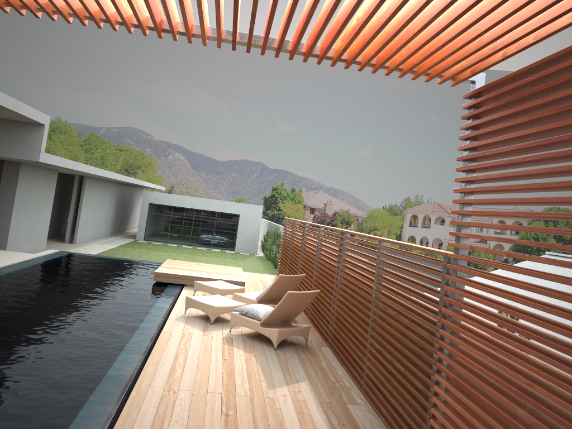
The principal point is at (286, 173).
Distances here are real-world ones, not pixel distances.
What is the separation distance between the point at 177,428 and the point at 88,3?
3.39 m

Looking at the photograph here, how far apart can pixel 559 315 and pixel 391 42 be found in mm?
2014

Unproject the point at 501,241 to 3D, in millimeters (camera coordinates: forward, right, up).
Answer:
(3183, 1392, -442)

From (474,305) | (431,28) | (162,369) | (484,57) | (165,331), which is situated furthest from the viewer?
(165,331)

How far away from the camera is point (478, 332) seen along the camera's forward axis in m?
3.49

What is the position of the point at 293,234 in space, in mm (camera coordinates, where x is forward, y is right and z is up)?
(12403, 189, -1539)

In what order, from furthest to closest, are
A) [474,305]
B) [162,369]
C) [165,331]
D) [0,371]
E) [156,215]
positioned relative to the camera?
[156,215]
[165,331]
[162,369]
[0,371]
[474,305]

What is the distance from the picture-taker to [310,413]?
4780 millimetres

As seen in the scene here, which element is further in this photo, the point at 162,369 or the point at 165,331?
the point at 165,331

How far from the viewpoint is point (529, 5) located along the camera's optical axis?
2627mm

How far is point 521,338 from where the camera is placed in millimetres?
3027

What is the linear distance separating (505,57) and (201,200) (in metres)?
25.7

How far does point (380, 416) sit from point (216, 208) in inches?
936

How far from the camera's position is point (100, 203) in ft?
81.0

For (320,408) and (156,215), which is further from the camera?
(156,215)

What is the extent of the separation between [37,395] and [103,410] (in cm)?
65

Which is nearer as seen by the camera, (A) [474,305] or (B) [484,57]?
(B) [484,57]

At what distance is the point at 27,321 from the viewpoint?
6.65 meters

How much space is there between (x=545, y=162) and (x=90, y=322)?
6.32m

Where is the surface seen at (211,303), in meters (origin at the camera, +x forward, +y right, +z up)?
(8.06, -1.22, -2.12)

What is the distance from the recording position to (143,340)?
6471 millimetres

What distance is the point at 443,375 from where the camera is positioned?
378 centimetres

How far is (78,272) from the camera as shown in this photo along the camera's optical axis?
1093cm
